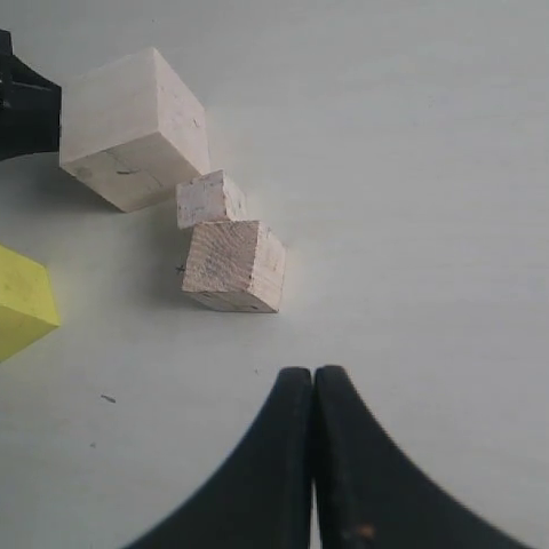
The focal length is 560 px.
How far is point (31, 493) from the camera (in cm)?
40.5
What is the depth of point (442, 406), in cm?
33.5
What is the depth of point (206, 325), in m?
0.408
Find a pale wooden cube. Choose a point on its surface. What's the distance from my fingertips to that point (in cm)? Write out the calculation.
Where the fingertips would meet: at (313, 410), depth ≈ 12.0 cm
Pale wooden cube: at (133, 122), depth ≈ 38.8 cm
Forward = object depth − fingertip depth = 38.8 − 12.0 = 26.8 cm
Right of the fingertips ≈ -12.0 cm
Down from the fingertips ≈ -12.2 cm
Total distance = √(forward² + right² + down²) = √(26.8² + (-12.0)² + (-12.2)²) = 31.8 cm
